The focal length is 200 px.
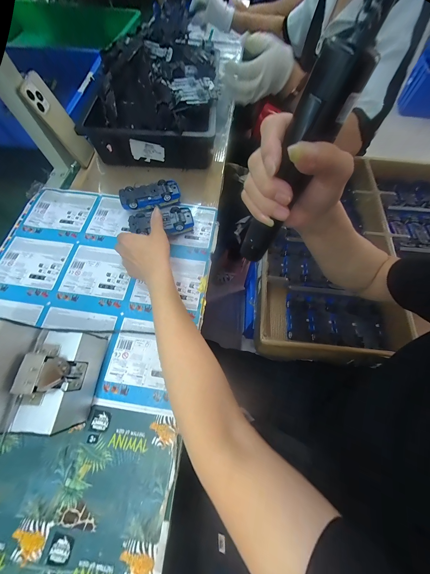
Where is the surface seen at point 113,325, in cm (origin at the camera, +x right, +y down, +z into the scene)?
(-18.8, 7.2, 37.2)

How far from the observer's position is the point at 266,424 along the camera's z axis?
1.420 ft

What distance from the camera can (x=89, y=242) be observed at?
1.453 ft

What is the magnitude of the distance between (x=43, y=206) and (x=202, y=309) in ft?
1.526

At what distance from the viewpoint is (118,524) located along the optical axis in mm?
271

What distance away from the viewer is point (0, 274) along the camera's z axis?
1.345 ft

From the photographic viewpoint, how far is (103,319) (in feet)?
1.234

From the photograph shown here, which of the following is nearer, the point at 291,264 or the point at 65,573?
the point at 65,573

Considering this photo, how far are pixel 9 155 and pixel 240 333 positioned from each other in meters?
1.169

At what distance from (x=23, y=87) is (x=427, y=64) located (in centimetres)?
198.1

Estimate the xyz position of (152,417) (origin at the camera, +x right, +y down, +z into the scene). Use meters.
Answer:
(-0.099, 0.207, 0.317)

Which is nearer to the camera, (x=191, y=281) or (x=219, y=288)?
(x=191, y=281)

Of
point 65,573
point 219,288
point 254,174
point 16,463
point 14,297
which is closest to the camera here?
point 254,174

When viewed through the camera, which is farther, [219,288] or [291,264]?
[219,288]

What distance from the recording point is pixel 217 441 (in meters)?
0.195

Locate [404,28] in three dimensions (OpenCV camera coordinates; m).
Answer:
(0.326, -0.445, 0.346)

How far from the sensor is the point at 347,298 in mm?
484

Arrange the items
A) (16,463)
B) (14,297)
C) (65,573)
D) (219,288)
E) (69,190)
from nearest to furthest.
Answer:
1. (65,573)
2. (16,463)
3. (14,297)
4. (69,190)
5. (219,288)

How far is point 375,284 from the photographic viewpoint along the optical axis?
33.6cm

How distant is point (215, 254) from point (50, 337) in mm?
915

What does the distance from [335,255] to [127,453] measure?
0.439 m

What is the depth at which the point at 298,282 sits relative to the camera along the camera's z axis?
518 millimetres

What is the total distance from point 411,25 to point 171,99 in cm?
46.5
